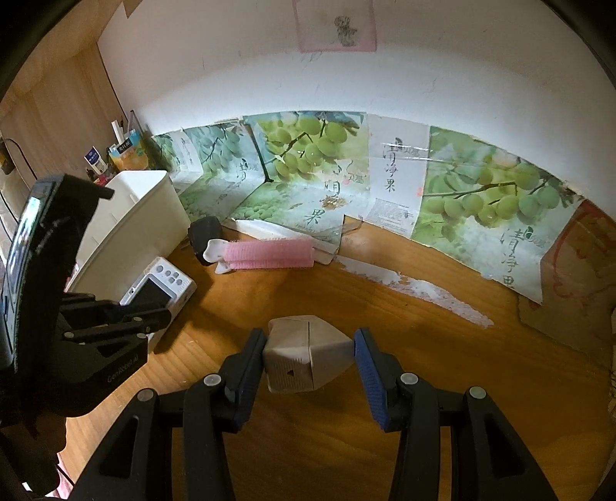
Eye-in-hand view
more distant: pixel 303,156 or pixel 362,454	Pixel 303,156.
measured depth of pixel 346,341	10.8 cm.
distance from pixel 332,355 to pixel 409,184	18.8 cm.
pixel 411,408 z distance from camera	6.1 cm.
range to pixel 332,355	10.4 cm.
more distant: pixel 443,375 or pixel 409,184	Pixel 409,184.
